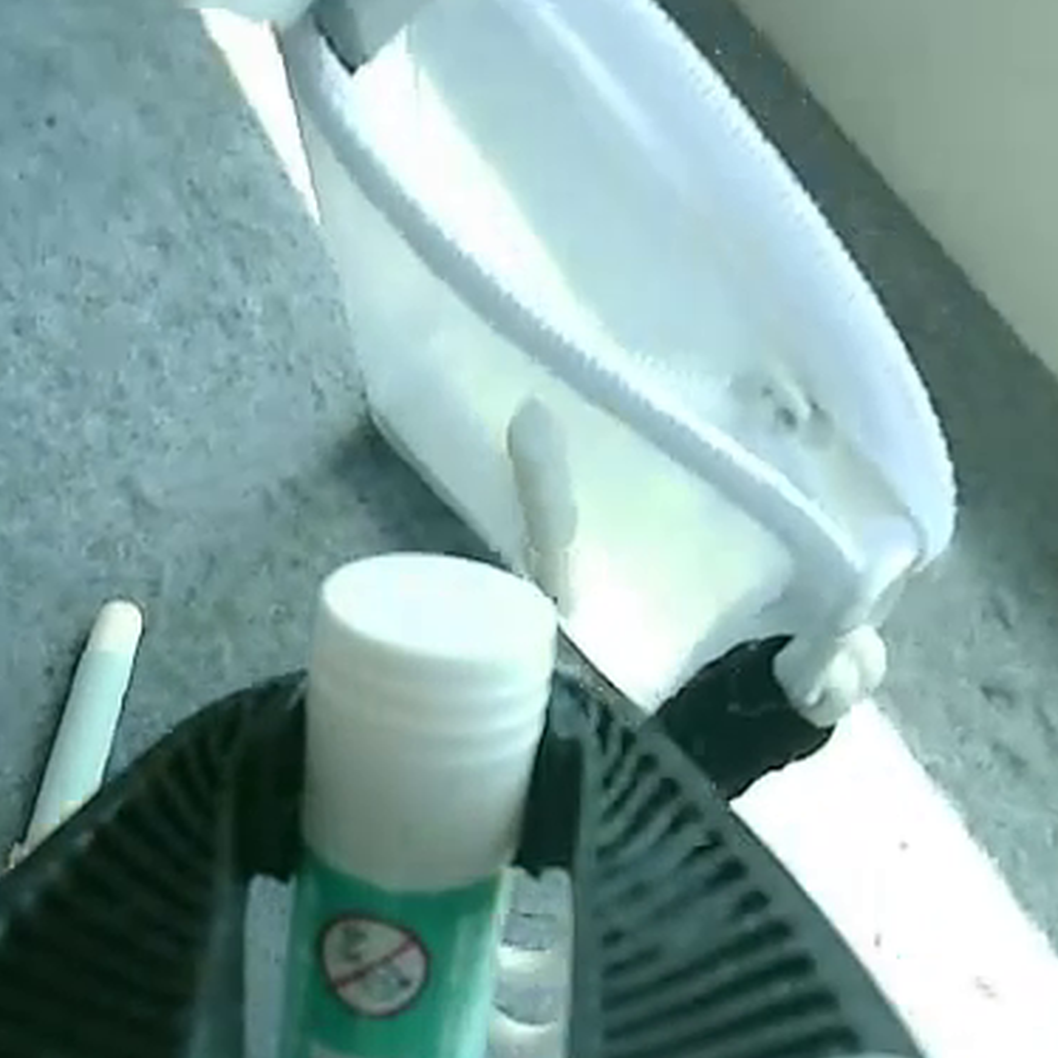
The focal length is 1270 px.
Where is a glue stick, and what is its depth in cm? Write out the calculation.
Location: (434, 646)
Endpoints: (303, 840), (505, 867)
Size in pixels = √((505 − 303)² + (867 − 840)²) = 204 px
True size ≈ 1.9 cm
Depth = focal length × true size / size in pixels = 1270 × 1.9 / 204 = 11.8 cm
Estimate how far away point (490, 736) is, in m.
0.111
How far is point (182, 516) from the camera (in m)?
0.328
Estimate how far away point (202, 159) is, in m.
0.405
